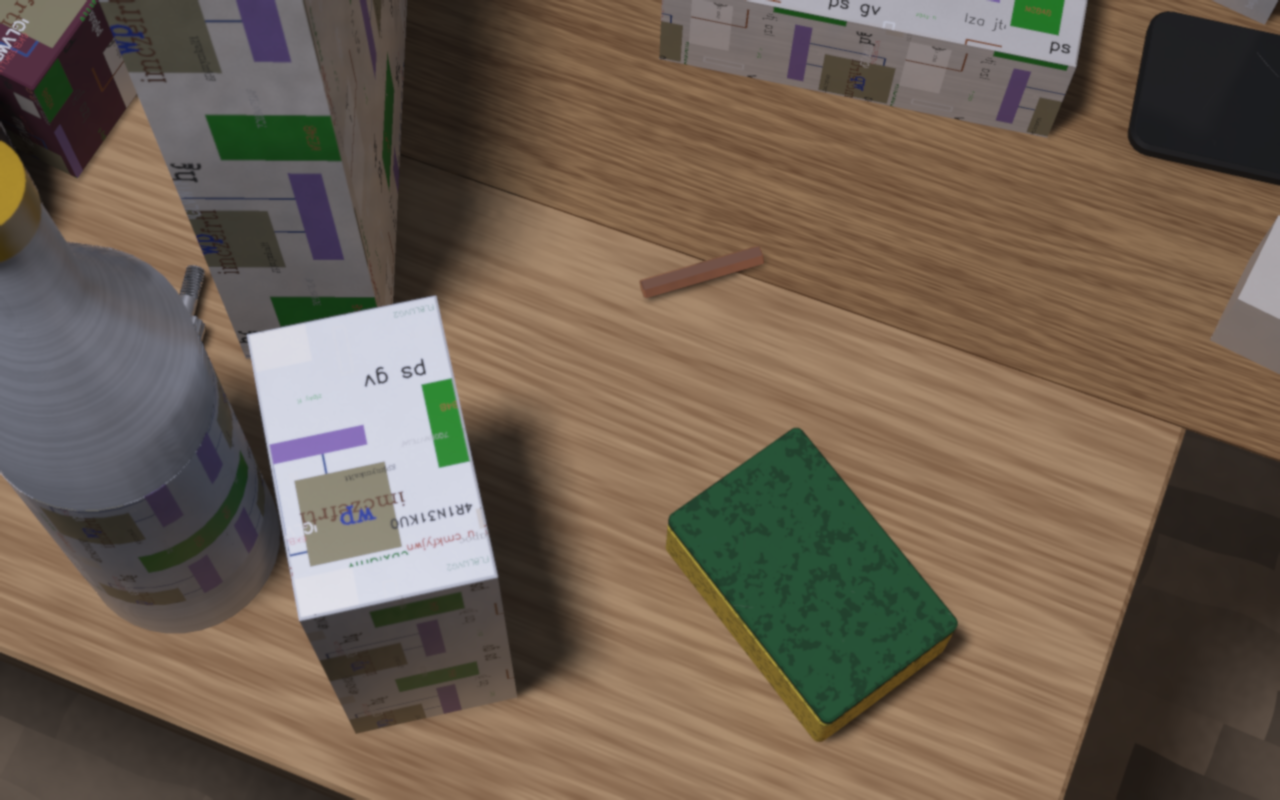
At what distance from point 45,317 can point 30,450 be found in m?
0.058

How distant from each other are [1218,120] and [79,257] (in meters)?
0.495

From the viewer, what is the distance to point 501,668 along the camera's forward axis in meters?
0.762

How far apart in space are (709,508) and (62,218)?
0.299 m

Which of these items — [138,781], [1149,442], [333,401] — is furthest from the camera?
[138,781]

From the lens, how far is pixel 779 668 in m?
0.780

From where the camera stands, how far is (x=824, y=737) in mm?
796

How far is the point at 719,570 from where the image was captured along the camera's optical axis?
789 millimetres

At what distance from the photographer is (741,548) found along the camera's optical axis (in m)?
0.792

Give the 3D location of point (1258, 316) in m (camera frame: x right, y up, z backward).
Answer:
(0.240, 0.032, -0.829)

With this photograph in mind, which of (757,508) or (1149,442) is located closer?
(757,508)

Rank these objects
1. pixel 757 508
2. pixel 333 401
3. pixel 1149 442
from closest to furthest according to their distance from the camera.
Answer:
pixel 333 401, pixel 757 508, pixel 1149 442

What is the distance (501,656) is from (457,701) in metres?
0.054

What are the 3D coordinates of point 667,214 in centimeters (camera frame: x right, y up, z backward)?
(1.1, 7.7, -88.1)

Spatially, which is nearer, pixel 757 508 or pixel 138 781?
pixel 757 508

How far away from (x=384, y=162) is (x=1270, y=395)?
365 mm

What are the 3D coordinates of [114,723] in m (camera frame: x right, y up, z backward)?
(-0.407, -0.250, -1.650)

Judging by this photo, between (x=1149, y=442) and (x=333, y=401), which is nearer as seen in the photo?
(x=333, y=401)

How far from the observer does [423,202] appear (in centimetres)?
88.3

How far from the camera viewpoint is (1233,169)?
88.5 cm

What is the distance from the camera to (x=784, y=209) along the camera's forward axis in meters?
0.883

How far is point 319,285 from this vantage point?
0.787 meters

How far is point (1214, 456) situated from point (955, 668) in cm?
99.5
